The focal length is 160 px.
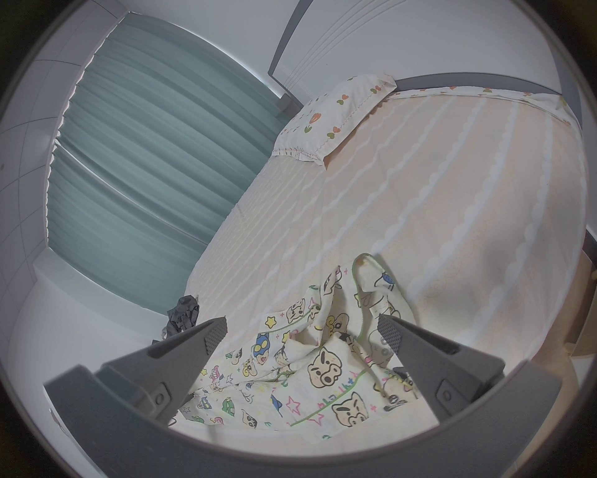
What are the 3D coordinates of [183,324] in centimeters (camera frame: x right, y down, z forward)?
(-60.1, 44.3, 67.7)

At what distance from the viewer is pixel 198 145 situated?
118.8 cm

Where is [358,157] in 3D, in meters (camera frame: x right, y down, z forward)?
(0.146, -0.196, 0.346)

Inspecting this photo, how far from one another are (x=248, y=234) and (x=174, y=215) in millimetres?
1343

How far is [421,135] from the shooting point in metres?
0.233

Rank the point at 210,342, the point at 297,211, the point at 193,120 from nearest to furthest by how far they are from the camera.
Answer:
1. the point at 210,342
2. the point at 297,211
3. the point at 193,120

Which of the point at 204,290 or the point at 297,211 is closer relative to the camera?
the point at 297,211

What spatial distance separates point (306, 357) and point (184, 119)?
178.9 cm

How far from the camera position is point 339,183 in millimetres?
356

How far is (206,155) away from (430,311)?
1.718 m

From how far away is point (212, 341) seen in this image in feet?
0.239

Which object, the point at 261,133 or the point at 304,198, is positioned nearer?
the point at 304,198

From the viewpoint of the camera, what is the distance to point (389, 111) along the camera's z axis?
340mm

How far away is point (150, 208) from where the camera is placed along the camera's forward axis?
1.280 m

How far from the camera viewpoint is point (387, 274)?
17.1 cm

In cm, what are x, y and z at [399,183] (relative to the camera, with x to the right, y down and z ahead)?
(17.1, -9.4, 23.5)

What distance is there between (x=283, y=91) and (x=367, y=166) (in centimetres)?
129.6

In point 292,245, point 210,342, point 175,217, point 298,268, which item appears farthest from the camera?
point 175,217

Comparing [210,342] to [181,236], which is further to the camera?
[181,236]

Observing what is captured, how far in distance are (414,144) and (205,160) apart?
62.90 inches

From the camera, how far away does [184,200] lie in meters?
1.379

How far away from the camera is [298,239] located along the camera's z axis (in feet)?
1.207

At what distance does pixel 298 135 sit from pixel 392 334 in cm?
61.5
